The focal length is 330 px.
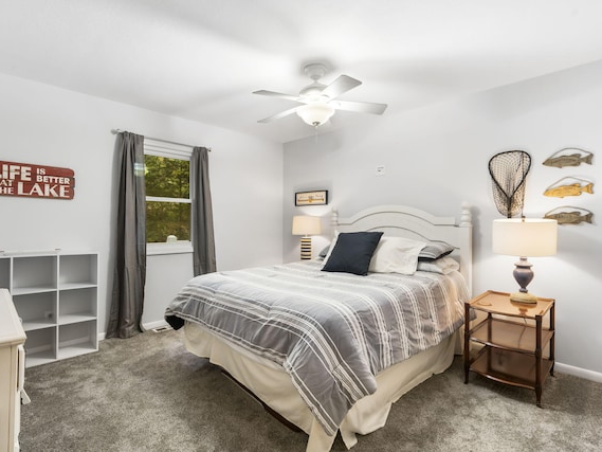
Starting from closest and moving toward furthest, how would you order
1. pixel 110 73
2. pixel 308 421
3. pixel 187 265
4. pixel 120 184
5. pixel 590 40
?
pixel 308 421 → pixel 590 40 → pixel 110 73 → pixel 120 184 → pixel 187 265

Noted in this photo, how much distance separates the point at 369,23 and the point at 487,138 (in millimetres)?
1693

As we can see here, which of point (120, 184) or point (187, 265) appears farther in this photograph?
point (187, 265)

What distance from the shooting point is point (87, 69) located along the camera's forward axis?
2.60 meters

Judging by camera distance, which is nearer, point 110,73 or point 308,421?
point 308,421

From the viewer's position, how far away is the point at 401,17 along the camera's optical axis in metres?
1.99

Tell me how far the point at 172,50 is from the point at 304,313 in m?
2.06

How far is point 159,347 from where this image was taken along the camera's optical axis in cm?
303

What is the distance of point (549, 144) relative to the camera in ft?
8.97

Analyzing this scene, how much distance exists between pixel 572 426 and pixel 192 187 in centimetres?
392

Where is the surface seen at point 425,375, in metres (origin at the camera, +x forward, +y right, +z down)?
(2.45, 0.92, 1.10)

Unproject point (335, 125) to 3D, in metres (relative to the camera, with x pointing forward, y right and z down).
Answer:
(4.07, 0.43, -1.25)

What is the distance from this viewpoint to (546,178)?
274 centimetres

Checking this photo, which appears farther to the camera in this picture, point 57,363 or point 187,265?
point 187,265

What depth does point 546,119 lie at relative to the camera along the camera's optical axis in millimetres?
2750

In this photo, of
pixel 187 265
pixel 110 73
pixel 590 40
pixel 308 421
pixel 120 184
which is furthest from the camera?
pixel 187 265

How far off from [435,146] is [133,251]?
10.8 ft

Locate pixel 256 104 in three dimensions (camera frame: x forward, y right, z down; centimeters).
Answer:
(340, -47, -127)

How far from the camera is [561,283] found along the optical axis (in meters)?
2.67

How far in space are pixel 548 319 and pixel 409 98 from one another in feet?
7.47

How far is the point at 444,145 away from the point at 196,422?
3188mm

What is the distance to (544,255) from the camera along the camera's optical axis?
2345 mm

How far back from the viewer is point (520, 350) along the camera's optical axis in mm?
2218
